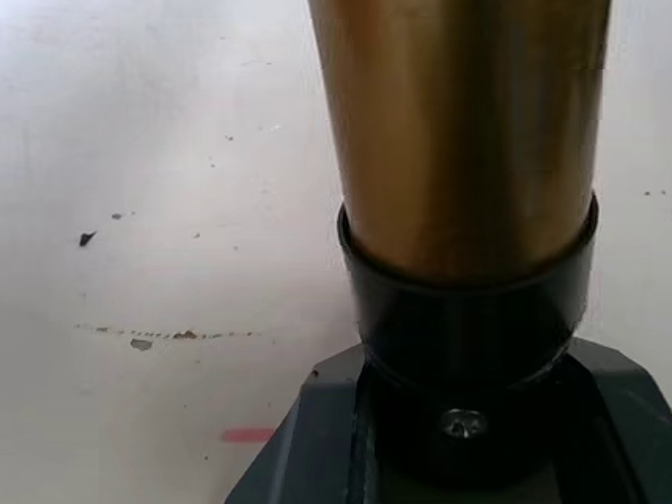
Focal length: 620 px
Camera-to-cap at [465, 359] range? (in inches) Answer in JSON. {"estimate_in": 2.6}
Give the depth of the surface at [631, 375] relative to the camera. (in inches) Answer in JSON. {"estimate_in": 2.7}
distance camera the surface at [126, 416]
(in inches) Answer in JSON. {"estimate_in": 4.1}
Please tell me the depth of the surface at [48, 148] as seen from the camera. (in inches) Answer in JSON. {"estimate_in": 6.5}
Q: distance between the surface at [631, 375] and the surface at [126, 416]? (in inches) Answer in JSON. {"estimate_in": 3.1}
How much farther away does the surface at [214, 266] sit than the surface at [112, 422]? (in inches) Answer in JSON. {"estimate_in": 0.9}
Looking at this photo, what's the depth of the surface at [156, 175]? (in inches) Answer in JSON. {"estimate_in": 5.9}
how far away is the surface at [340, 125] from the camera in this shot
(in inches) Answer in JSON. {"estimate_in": 2.4}
